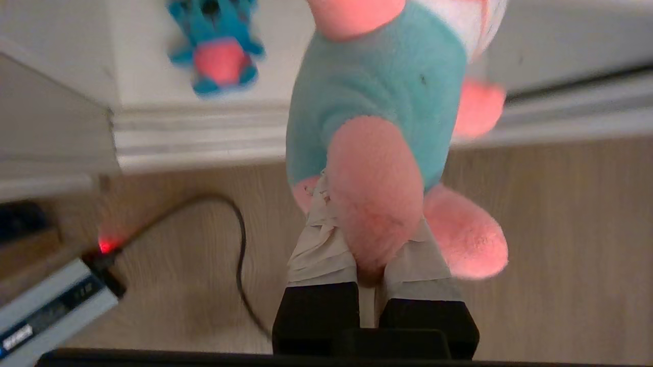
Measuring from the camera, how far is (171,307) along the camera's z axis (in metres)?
0.679

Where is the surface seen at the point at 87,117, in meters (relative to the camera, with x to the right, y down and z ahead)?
(-0.328, -0.096, 0.458)

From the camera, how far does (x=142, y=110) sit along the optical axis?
58.6 centimetres

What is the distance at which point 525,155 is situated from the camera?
3.294ft

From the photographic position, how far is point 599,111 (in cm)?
54.1

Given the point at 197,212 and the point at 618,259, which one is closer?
the point at 197,212

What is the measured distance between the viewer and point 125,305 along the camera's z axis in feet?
2.136

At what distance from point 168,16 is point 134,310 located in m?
0.563

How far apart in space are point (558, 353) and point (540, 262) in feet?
1.005

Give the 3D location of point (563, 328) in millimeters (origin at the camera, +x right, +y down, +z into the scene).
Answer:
(769, 458, 1060)

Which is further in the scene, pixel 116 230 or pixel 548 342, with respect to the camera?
pixel 548 342

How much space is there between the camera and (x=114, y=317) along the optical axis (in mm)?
645

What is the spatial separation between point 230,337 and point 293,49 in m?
0.611

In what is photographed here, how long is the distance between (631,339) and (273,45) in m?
1.514

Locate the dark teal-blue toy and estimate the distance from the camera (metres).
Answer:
[217, 49], 0.547 metres

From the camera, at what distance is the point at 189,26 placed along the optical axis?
1.809ft

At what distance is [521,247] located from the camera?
1001 mm
